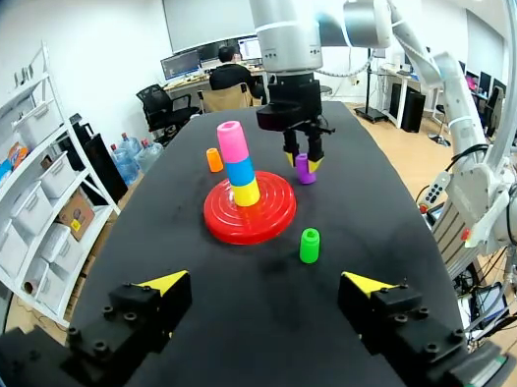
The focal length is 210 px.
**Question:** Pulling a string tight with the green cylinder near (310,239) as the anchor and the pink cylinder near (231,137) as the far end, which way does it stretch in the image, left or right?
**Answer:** left

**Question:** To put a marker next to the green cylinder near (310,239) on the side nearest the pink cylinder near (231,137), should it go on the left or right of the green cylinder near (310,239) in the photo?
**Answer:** left

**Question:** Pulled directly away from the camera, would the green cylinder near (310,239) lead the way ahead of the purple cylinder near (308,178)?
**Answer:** no

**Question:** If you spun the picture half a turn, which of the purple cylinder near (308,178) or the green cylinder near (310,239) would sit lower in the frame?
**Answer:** the purple cylinder

